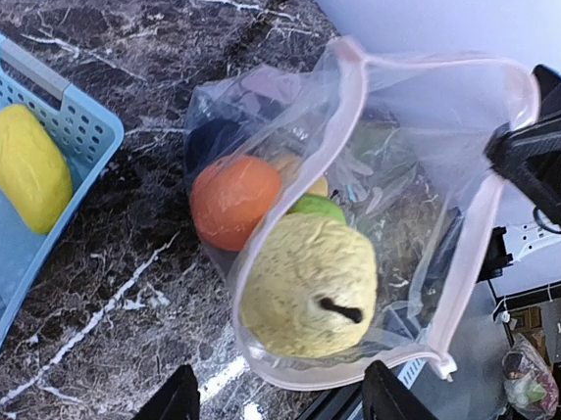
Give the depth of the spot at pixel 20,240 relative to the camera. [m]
0.22 m, roughly.
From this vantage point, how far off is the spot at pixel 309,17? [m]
Estimated at 0.64 m.
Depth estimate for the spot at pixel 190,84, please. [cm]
The spot at pixel 190,84 sits about 39 cm away.
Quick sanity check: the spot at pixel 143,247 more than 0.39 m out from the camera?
Nope.
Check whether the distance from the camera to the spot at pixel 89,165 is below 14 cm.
Nope.
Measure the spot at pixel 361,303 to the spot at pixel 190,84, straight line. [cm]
Approximately 36 cm.
